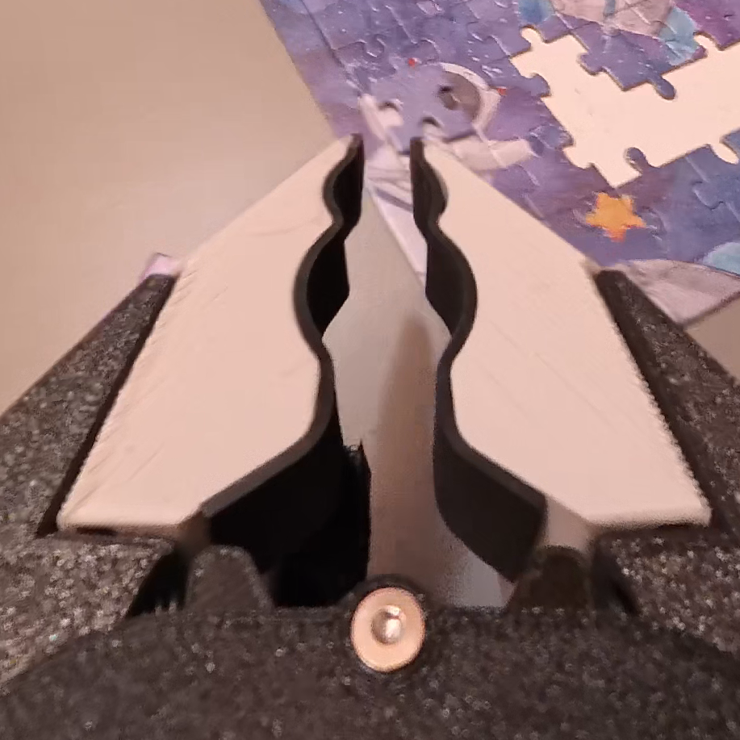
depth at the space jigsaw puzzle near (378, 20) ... 218 millimetres
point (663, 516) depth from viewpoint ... 68 millimetres
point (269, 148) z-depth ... 205 millimetres
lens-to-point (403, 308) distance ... 188 millimetres
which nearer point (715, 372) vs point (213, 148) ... point (715, 372)
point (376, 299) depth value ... 189 millimetres
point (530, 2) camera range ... 218 millimetres
